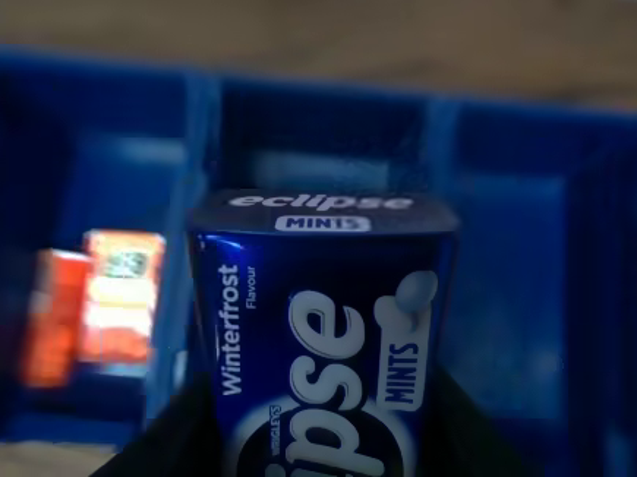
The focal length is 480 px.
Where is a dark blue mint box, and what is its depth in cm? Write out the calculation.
Position in the image: (322, 267)
Edge pixels: (201, 333), (438, 333)
Span in the image = 438 - 201 = 237 px
True span ≈ 3.4 cm
Distance = focal length × true span / span in the image = 480 × 3.4 / 237 = 6.9 cm
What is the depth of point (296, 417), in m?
0.069
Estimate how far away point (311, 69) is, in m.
0.312
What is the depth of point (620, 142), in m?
0.239
